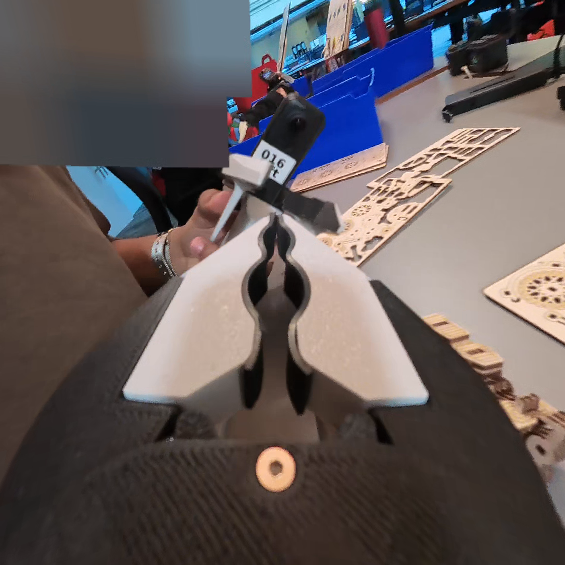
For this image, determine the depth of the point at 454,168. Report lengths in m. 0.366 meters
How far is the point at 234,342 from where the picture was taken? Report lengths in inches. 3.0 inches
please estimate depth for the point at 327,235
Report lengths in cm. 37.4 centimeters
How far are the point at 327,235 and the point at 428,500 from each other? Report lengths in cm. 33.6 centimeters
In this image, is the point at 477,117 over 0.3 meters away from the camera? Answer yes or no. yes
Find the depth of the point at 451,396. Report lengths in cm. 6.8 centimeters
